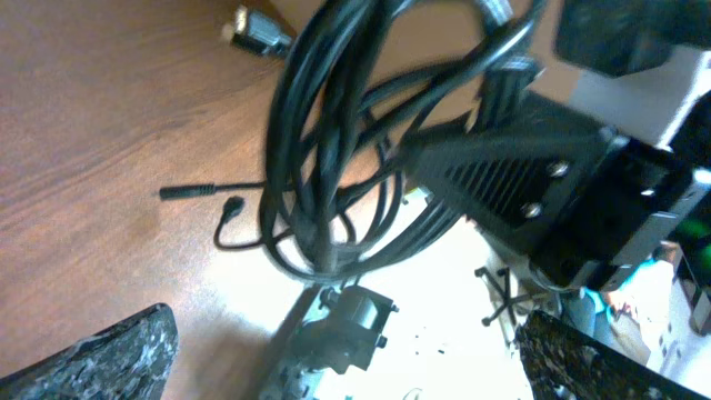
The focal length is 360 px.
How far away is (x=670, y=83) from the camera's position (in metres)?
0.14

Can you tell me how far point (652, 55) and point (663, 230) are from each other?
0.07 meters

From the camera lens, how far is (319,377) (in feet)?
1.59

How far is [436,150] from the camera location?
0.14 metres

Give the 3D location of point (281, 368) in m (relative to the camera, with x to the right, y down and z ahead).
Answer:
(-0.095, 0.213, 0.457)

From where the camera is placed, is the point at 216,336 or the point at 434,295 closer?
the point at 216,336

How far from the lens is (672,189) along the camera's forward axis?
0.14 metres

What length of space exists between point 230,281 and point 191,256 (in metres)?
0.06

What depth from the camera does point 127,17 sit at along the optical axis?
1.800ft

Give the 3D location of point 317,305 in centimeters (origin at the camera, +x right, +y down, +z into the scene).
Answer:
(-5.7, 15.3, 52.8)

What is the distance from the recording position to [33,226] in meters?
0.37

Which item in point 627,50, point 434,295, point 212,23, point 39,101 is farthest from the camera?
point 434,295

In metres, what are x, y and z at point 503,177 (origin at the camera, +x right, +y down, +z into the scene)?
(0.061, -0.010, 0.149)

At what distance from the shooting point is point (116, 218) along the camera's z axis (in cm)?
42.6

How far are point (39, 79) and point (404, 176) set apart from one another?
51.4cm

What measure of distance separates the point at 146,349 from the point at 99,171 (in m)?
0.45

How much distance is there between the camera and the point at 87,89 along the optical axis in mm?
464

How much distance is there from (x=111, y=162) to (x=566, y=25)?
19.48 inches

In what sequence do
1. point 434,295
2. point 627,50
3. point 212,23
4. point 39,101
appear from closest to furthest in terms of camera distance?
1. point 627,50
2. point 39,101
3. point 212,23
4. point 434,295

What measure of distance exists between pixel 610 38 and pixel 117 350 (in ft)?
0.65

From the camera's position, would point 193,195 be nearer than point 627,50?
No

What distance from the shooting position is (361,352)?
15.74 inches

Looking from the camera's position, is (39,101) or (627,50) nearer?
(627,50)

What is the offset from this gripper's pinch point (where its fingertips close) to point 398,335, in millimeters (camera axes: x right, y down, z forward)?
(48, 118, 312)

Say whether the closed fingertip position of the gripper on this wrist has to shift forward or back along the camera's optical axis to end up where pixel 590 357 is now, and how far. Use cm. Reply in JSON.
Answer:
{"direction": "back", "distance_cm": 2.4}

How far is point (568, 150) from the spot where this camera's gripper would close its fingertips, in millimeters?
113

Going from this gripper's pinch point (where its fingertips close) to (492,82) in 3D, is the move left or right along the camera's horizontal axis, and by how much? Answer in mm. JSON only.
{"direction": "right", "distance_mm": 53}
